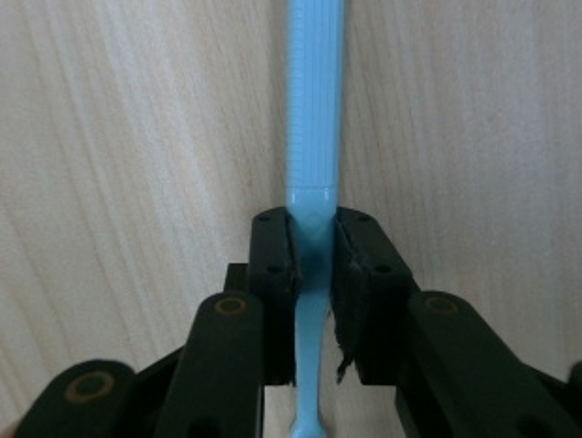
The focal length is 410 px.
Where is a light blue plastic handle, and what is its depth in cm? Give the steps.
Location: (316, 109)
Edges: (287, 211), (334, 212)
Apparent span = √((334 - 287)² + (212 - 211)²) = 47 px
True span ≈ 1.0 cm
Distance = focal length × true span / apparent span = 410 × 1.0 / 47 = 8.7 cm
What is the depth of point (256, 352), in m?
0.057
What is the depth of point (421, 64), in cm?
10.0
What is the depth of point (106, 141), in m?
0.106
